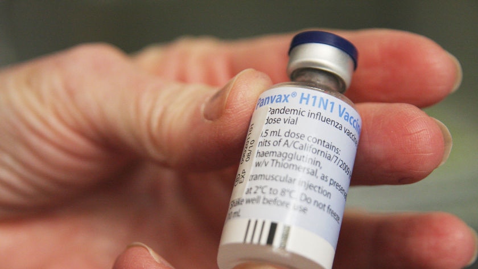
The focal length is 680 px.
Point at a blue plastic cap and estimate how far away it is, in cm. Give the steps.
Location: (326, 41)
Edges: (295, 35), (358, 52)
Size in the image = √((358 − 295)² + (52 − 35)²) = 65 px
Physical size ≈ 2.0 cm
Depth = focal length × physical size / size in the image = 680 × 2.0 / 65 = 20.9 cm
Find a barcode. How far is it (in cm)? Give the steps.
Location: (266, 233)
Edges: (244, 231), (288, 235)
Size in the image = √((288 − 244)² + (235 − 231)²) = 44 px
Physical size ≈ 1.2 cm
Depth = focal length × physical size / size in the image = 680 × 1.2 / 44 = 18.5 cm
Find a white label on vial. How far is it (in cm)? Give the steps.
Location: (297, 161)
Edges: (283, 223), (313, 90)
Size in the image = √((313 − 283)² + (223 − 90)²) = 136 px
Physical size ≈ 3.9 cm
Depth = focal length × physical size / size in the image = 680 × 3.9 / 136 = 19.5 cm
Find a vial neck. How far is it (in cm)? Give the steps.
Location: (318, 79)
Edges: (292, 73), (345, 85)
Size in the image = √((345 − 292)² + (85 − 73)²) = 54 px
Physical size ≈ 1.7 cm
Depth = focal length × physical size / size in the image = 680 × 1.7 / 54 = 21.4 cm
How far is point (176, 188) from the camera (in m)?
0.280
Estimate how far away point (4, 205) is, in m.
0.277
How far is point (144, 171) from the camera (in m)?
0.291
